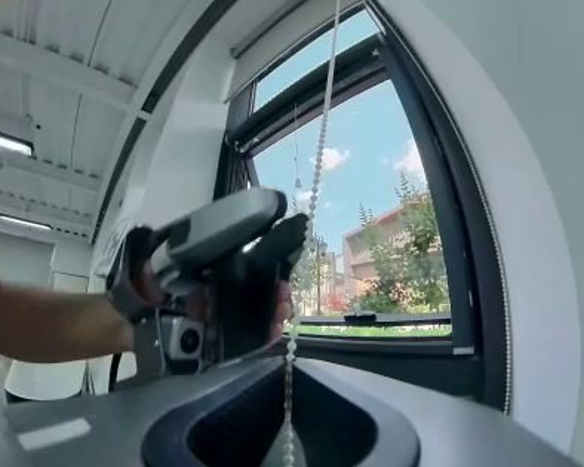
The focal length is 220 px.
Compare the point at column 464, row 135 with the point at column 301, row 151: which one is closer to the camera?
point at column 464, row 135

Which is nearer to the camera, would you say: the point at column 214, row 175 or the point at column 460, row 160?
point at column 460, row 160

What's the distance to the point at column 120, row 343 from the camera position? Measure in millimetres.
167

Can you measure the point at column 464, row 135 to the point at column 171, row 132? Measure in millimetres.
852

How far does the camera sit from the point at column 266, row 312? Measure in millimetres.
168

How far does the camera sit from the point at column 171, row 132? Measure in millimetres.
724

